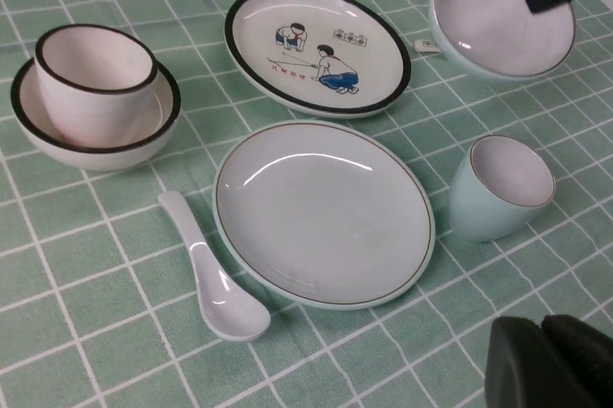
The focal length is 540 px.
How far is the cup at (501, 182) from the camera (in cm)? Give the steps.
Actual size ≈ 9.2 cm
Edge pixels: (453, 231), (533, 151)
Size in the image = √((533 - 453)² + (231 - 151)²) = 113 px
Depth = focal length · actual size / size in the image = 540 · 9.2 / 113 = 44.0 cm
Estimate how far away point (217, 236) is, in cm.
40.7
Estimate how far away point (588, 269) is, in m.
0.491
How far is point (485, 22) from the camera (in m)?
0.505
